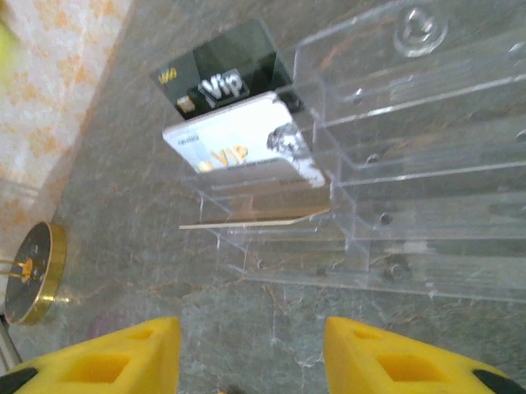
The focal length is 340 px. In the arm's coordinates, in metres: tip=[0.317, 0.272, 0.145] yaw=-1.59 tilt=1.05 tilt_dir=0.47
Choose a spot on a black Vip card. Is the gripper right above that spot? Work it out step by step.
Black Vip card: pixel (237, 65)
Spot straight below the gripper: (402, 343)
Offset right in the picture ~ -0.026 m
Offset up in the picture ~ 0.133 m
Picture right, in the arm's axes = (cos(yaw), sin(yaw)) = (cos(-1.59), sin(-1.59)) = (-0.019, -1.000)
Picture up, in the arm's axes = (-sin(yaw), cos(yaw)) = (1.000, -0.019)
Move = offset right * picture right + offset up * picture up = -0.026 * (-0.019, -1.000) + 0.133 * (1.000, -0.019) = (0.133, 0.023) m
New position = tip + move = (0.317, 0.272) + (0.133, 0.023) = (0.450, 0.295) m
Length of the move = sqrt(0.133**2 + 0.023**2) = 0.135 m
Lined up (within 0.02 m)? 0.135 >= 0.02, so no
